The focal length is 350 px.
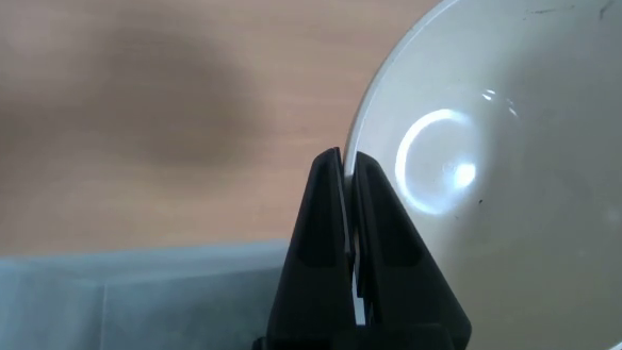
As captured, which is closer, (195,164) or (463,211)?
(463,211)

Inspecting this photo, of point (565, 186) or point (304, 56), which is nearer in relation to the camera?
point (565, 186)

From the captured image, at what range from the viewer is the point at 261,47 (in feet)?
1.266

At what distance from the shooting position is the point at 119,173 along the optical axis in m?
0.307

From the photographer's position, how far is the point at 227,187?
0.333m

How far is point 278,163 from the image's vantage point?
0.356 meters

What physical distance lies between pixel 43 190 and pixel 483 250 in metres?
0.325

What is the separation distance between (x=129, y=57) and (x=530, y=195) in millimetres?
350

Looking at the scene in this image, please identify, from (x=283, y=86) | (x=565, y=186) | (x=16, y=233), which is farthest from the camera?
(x=283, y=86)

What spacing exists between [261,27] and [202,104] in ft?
0.385

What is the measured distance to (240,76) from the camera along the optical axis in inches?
14.57

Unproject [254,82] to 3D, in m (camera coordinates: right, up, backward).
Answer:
(-0.060, 0.098, -0.373)

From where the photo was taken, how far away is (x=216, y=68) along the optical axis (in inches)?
14.31

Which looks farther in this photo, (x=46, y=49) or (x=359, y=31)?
(x=359, y=31)

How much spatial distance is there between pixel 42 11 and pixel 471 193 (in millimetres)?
386

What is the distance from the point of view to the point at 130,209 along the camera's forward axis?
303 millimetres

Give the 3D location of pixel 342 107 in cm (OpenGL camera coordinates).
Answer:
(3.6, 7.6, -39.7)

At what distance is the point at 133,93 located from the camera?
330 mm

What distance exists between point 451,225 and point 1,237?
0.327 meters

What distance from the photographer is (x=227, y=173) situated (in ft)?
1.105

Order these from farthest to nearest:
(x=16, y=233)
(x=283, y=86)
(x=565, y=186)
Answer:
(x=283, y=86)
(x=16, y=233)
(x=565, y=186)

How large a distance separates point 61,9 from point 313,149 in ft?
0.877

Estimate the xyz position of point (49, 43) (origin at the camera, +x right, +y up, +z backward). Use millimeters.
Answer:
(-232, 117, -313)
